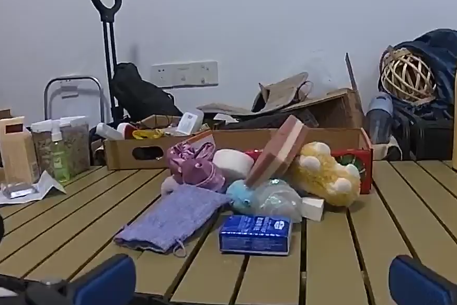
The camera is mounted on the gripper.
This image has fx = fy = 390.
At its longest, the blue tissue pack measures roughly seventy-four millimetres.
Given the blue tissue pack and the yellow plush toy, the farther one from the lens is the yellow plush toy.
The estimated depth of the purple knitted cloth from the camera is four hundred sixty-two millimetres.
